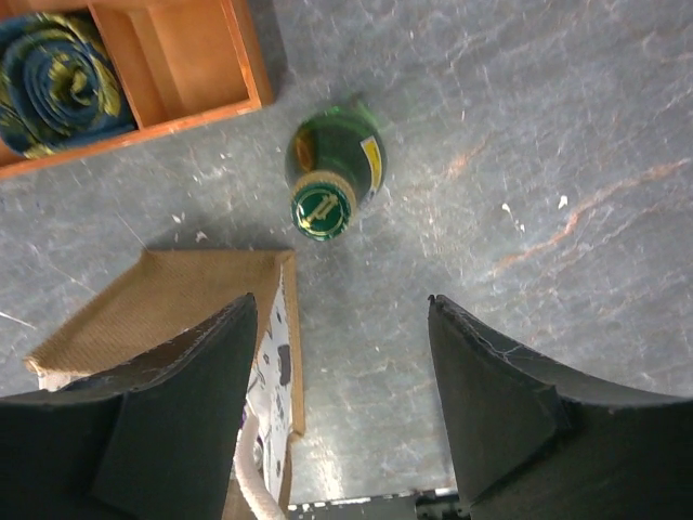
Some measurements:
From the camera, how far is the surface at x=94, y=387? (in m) Estimated at 0.071 metres.
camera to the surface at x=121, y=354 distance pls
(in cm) About 26.0 centimetres from the camera.
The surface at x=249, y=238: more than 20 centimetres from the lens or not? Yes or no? yes
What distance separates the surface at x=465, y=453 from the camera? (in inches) The surface at x=465, y=453 sits about 4.1 inches away.
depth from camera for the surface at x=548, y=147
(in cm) About 33.9 centimetres from the camera.
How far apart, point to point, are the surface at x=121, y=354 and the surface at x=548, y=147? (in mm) They're about 346 millimetres apart.
